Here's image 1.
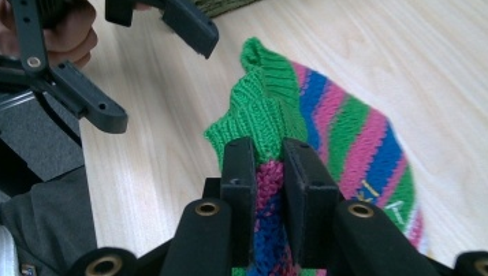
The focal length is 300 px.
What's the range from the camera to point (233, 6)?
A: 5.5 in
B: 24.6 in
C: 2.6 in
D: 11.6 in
D: 11.6 in
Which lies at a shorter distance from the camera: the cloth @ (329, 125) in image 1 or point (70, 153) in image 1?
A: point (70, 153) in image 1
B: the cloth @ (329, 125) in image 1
B: the cloth @ (329, 125) in image 1
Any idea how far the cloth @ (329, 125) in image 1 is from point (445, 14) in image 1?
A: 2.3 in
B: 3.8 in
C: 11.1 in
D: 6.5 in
D: 6.5 in
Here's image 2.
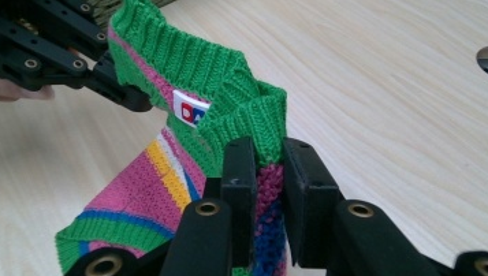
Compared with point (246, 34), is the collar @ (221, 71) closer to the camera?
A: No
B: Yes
B: Yes
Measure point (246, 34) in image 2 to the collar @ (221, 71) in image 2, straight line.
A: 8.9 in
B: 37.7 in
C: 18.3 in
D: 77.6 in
A: 8.9 in
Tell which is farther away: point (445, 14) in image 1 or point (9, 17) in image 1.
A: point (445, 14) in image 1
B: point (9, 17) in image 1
A: point (445, 14) in image 1
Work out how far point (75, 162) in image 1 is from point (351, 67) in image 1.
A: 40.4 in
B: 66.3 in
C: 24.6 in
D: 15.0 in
A: 40.4 in
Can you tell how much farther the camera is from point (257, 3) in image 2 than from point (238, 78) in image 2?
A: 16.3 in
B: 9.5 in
B: 9.5 in
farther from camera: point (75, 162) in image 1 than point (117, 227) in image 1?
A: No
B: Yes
B: Yes
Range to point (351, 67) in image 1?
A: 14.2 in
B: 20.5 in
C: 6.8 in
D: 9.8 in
D: 9.8 in
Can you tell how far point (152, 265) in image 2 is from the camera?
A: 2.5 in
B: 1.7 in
A: 2.5 in
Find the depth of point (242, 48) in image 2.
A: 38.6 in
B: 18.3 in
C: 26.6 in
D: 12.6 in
D: 12.6 in
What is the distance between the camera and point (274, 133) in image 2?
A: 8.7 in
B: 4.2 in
B: 4.2 in
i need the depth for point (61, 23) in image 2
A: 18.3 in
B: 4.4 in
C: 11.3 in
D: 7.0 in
D: 7.0 in
